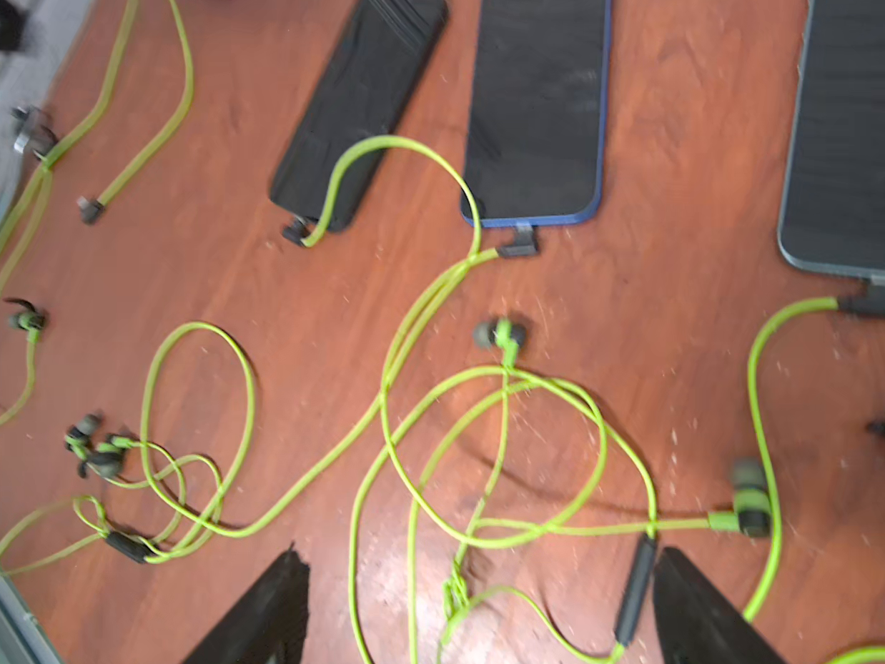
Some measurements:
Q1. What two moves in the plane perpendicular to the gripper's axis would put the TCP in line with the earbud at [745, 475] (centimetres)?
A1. 9.2 centimetres to the right and 3.8 centimetres down

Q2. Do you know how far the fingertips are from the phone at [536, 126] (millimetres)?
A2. 195 millimetres

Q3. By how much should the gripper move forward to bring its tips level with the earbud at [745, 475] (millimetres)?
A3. 65 millimetres

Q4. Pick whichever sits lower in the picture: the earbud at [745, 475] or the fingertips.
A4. the fingertips

